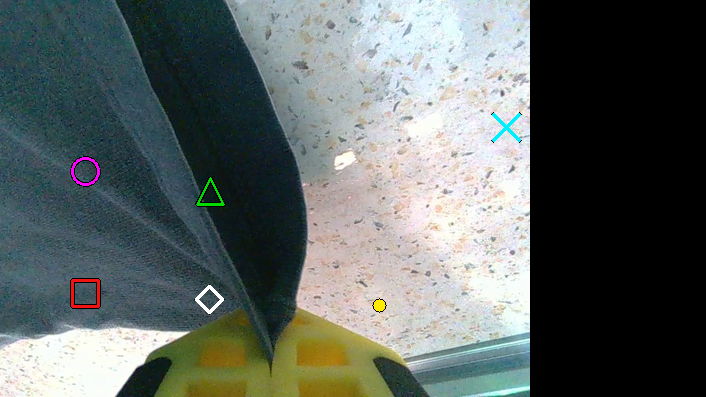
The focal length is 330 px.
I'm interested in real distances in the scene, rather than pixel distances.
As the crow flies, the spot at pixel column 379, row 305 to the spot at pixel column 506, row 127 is 8.8 centimetres.
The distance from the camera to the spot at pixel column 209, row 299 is 13.4 centimetres.
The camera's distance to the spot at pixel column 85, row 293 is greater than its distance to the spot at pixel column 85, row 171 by 3.8 centimetres.
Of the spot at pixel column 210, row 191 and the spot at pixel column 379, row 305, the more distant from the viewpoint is the spot at pixel column 379, row 305.
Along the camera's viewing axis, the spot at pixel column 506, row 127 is 10.2 centimetres out.
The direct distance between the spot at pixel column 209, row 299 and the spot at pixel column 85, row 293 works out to 6.1 centimetres.
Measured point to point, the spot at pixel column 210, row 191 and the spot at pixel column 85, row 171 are 4.4 centimetres apart.
